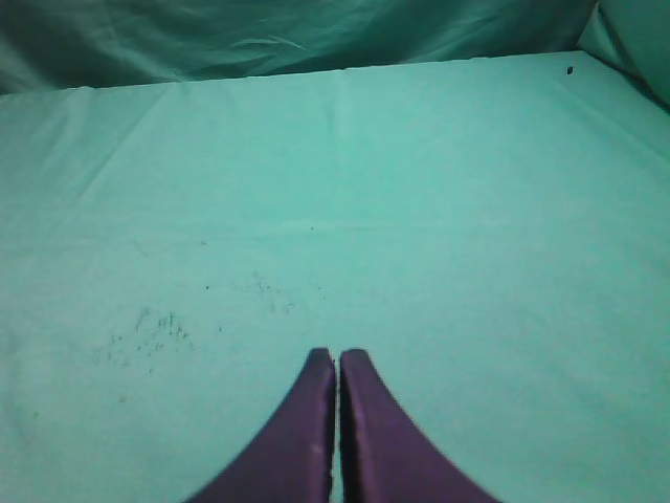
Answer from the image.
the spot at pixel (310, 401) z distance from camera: 9.0 cm
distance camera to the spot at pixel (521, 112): 51.6 cm
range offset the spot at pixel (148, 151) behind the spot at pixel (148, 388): 24.4 cm
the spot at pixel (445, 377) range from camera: 27.9 cm
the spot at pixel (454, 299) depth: 32.4 cm
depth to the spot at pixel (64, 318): 35.0 cm
